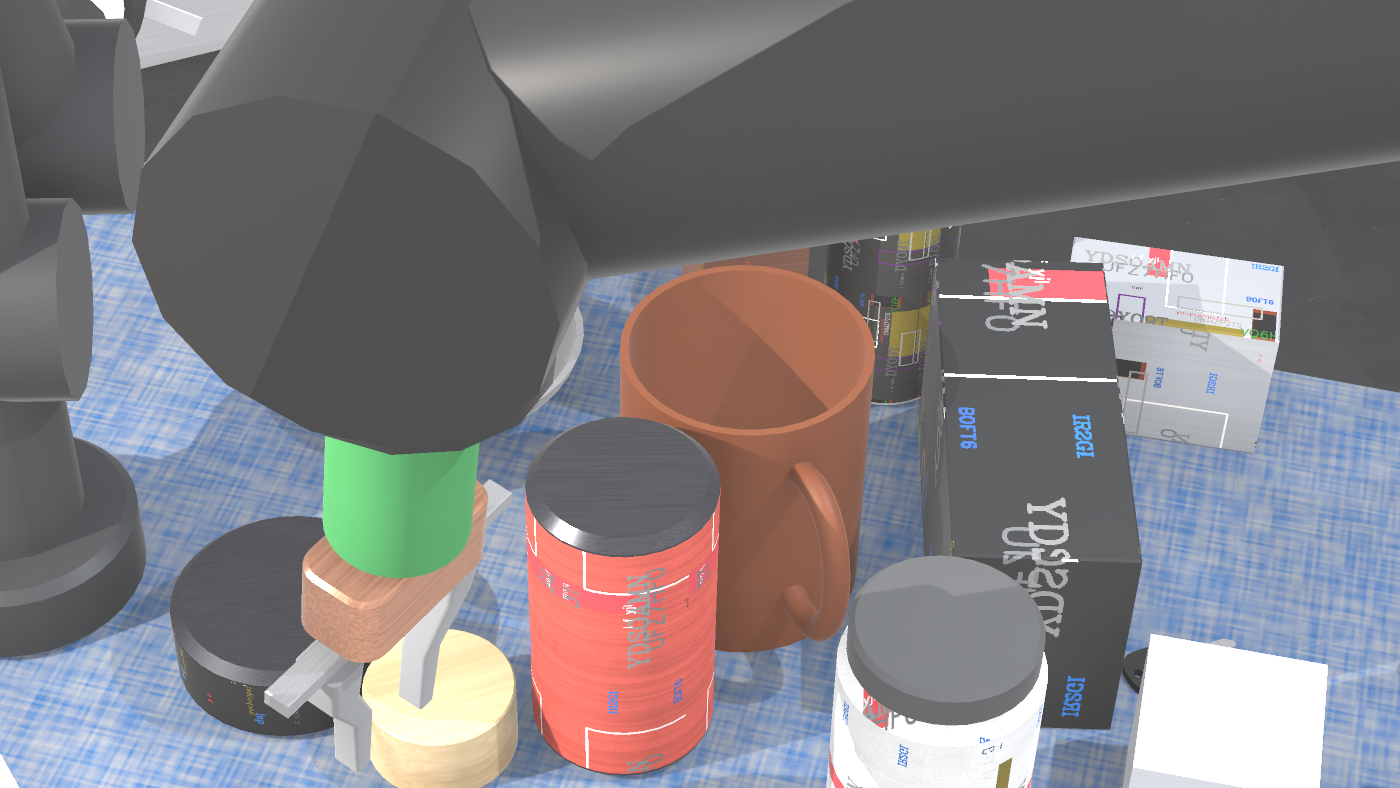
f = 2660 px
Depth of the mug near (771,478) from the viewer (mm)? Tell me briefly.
Relative to the camera, the mug near (771,478) sits at a depth of 941 millimetres.
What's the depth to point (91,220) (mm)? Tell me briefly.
From the lens, point (91,220) is about 1182 millimetres away.
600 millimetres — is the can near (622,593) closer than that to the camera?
no
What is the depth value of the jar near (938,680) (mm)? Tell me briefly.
The jar near (938,680) lies at roughly 831 millimetres from the camera.
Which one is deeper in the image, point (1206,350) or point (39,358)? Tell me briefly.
Comparing point (39,358) with point (1206,350), the object at greater depth is point (1206,350).
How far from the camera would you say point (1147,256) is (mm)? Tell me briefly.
The z-distance from the camera to point (1147,256) is 1081 millimetres.
